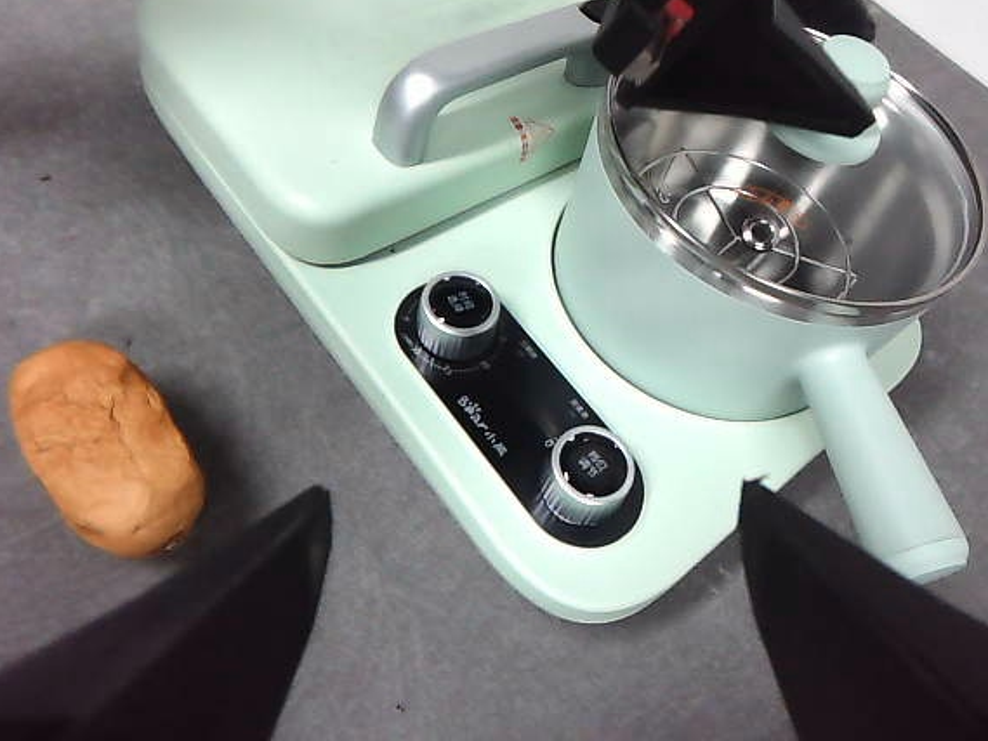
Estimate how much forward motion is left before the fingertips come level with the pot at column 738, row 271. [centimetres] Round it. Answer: about 15 centimetres
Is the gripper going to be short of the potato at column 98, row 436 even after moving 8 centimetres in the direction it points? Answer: yes
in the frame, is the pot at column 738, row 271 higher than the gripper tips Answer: yes
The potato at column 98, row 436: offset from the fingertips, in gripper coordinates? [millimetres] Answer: left 162 millimetres, down 72 millimetres, forward 152 millimetres
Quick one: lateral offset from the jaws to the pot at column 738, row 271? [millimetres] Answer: right 69 millimetres
